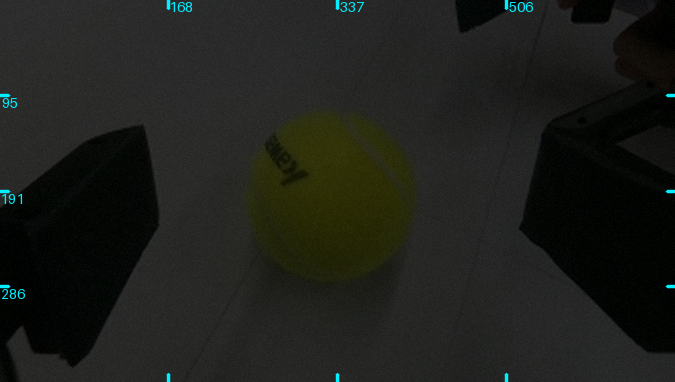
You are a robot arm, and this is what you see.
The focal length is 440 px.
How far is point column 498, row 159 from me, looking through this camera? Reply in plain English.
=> Looking through the camera, point column 498, row 159 is about 25.1 centimetres away.
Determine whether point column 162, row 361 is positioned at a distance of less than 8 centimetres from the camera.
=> No.
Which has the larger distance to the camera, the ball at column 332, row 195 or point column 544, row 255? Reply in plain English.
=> Seen from the camera, of the ball at column 332, row 195 and point column 544, row 255 the further one is point column 544, row 255.
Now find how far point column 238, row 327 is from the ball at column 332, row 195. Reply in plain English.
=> A string stretched from the ball at column 332, row 195 to point column 238, row 327 would measure 7.2 centimetres.
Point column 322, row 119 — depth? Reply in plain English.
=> The camera sees point column 322, row 119 at a depth of 15.8 centimetres.
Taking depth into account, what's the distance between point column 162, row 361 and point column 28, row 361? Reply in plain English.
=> Point column 162, row 361 and point column 28, row 361 sit about 4.7 centimetres from each other.
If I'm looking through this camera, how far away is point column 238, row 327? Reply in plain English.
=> In camera coordinates, point column 238, row 327 has a depth of 17.3 centimetres.
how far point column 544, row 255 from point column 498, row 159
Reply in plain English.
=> The distance separating point column 544, row 255 and point column 498, row 159 is roughly 5.9 centimetres.
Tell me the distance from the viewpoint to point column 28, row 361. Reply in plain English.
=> The depth at point column 28, row 361 is 15.1 centimetres.
